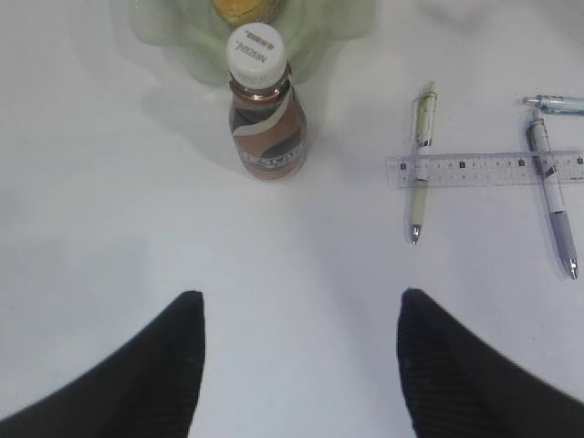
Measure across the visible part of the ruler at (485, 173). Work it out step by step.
Actual size ≈ 2.9 cm
Edges: (485, 153), (486, 186)
Apparent size = √((486 − 485)² + (186 − 153)²) = 33 px
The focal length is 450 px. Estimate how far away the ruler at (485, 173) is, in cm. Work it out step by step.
Depth = focal length × actual size / apparent size = 450 × 2.9 / 33 = 39.5 cm
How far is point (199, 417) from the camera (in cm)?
34.7
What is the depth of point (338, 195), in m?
0.389
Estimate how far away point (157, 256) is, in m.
0.378
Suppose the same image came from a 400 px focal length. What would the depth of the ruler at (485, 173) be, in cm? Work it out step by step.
Depth = focal length × actual size / apparent size = 400 × 2.9 / 33 = 35.2 cm
